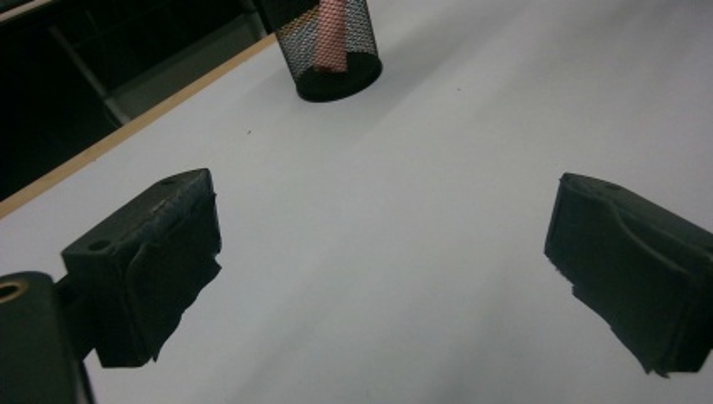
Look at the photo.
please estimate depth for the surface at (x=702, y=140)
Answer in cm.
19
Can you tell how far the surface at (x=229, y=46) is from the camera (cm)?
178
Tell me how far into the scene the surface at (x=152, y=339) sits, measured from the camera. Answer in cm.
7
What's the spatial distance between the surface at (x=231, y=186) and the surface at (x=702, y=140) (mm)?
285
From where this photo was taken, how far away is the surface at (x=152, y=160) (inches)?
13
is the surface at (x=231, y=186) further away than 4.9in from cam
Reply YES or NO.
YES
